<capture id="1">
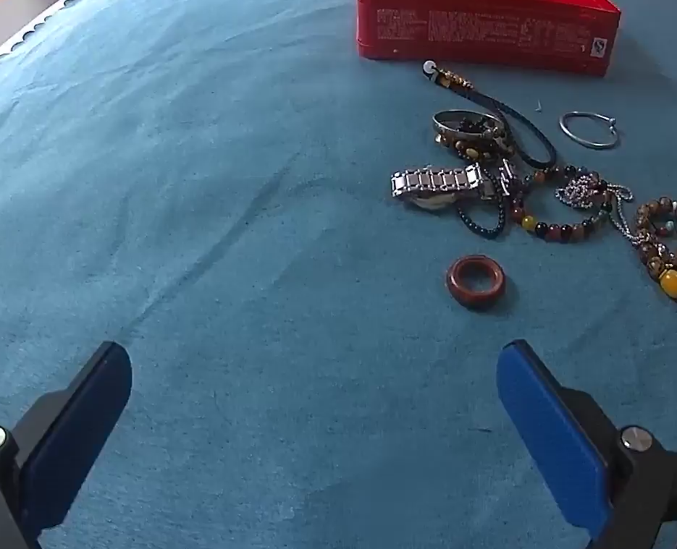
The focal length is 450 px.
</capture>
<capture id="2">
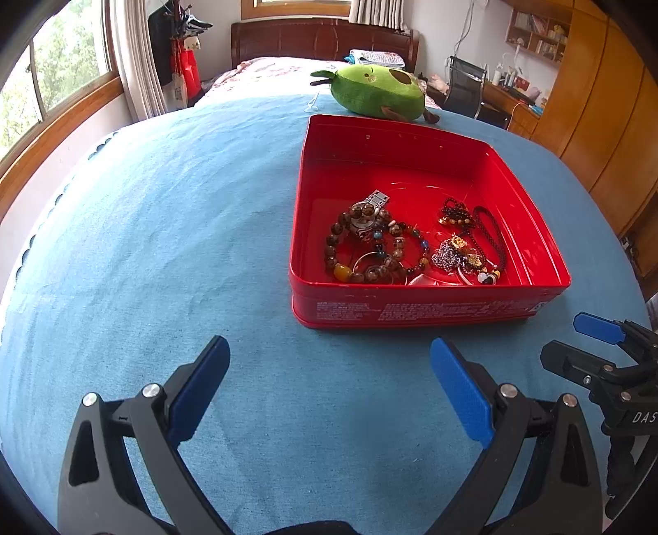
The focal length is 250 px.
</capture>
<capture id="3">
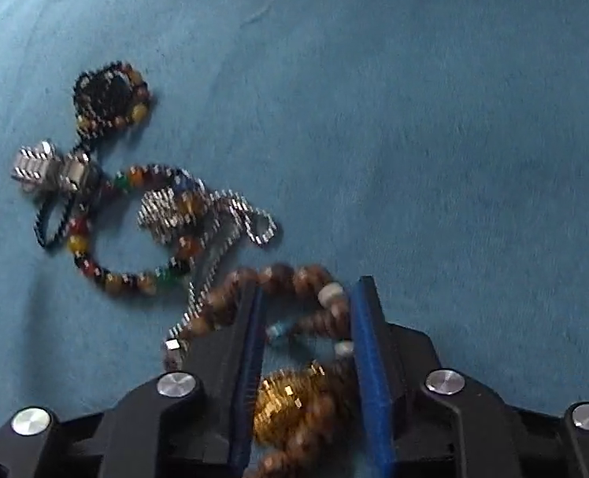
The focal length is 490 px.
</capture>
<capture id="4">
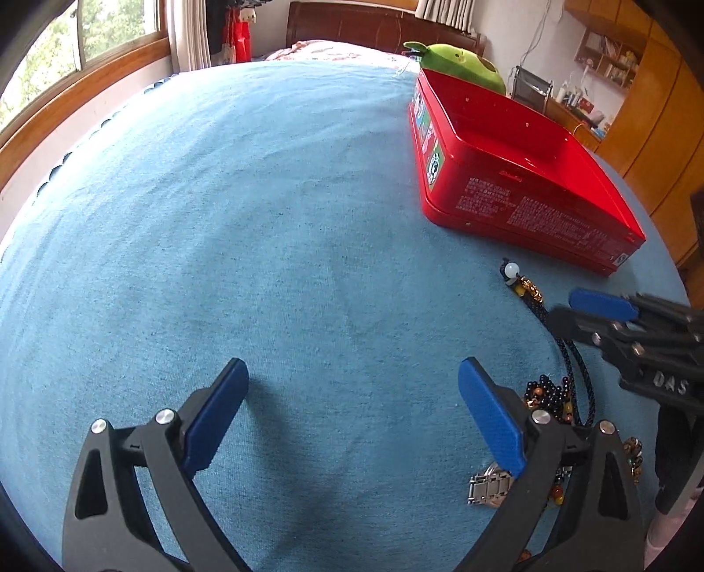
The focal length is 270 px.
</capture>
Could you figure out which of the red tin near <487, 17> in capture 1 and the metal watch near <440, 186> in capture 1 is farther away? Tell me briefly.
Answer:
Probably the red tin.
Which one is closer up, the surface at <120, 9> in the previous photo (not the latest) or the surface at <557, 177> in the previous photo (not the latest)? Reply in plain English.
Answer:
The surface at <557, 177> in the previous photo (not the latest), it seems.
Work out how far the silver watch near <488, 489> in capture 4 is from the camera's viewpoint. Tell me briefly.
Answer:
About 9.4 cm.
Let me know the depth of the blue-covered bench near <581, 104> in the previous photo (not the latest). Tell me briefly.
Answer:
Roughly 12.9 cm.
